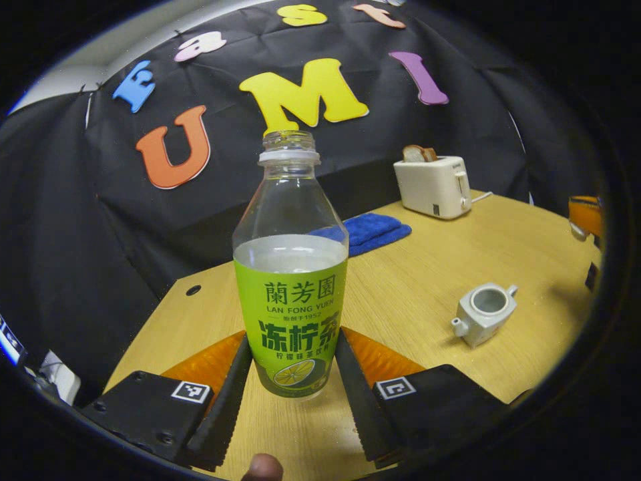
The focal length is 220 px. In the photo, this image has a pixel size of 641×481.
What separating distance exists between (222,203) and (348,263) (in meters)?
0.42

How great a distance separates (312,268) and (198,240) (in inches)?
25.31

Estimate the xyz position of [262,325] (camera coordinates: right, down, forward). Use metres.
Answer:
(-0.029, 0.049, 0.097)

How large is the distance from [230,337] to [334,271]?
0.290ft

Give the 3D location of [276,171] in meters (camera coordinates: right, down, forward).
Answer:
(-0.020, -0.038, 0.096)

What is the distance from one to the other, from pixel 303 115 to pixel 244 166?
0.24 meters

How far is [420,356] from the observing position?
179 millimetres

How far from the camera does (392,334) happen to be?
224mm

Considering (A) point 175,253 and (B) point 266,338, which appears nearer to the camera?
(B) point 266,338

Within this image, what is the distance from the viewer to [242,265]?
9.4 cm

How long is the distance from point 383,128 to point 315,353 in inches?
26.02

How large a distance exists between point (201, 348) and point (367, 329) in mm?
264

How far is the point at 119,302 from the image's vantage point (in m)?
0.48

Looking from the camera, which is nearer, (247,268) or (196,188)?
(247,268)

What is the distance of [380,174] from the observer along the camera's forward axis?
59.5cm

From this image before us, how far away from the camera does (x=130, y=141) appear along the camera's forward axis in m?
0.47

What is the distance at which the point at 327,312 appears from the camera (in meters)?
0.10

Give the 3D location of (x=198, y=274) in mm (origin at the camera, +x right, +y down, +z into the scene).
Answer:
(-385, 125, 592)

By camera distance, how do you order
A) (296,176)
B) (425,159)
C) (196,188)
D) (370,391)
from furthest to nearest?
(196,188) → (425,159) → (296,176) → (370,391)

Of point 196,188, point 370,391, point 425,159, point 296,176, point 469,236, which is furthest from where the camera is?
point 196,188

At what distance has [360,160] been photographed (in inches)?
22.35

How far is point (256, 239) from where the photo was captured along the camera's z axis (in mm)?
90

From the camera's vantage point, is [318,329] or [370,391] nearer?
[370,391]
